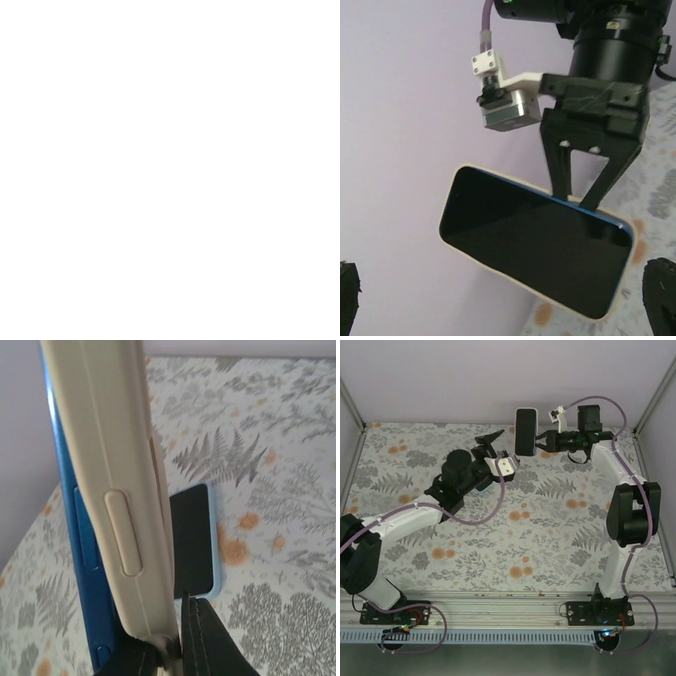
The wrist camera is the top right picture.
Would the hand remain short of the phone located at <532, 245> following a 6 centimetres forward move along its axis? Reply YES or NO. YES
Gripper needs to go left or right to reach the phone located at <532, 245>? right
